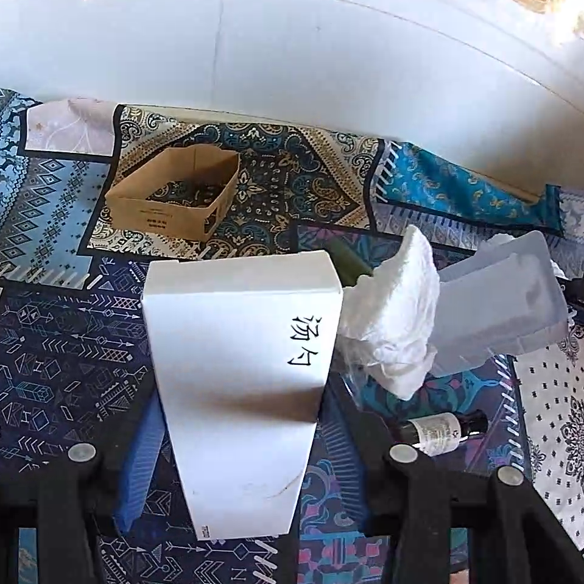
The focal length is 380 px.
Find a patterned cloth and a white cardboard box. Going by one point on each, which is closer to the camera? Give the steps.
Patterned cloth: at (21, 284), depth: about 24.2 cm
White cardboard box: at (241, 333), depth: about 9.4 cm
Comparison: 9.4 < 24.2
Closer to the camera: white cardboard box
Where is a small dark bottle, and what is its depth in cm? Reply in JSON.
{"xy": [433, 435], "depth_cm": 19.3}
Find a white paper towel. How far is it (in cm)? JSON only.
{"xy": [386, 322], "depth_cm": 18.0}
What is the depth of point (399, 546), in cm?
4.9
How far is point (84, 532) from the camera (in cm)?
5.2
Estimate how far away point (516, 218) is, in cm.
30.4
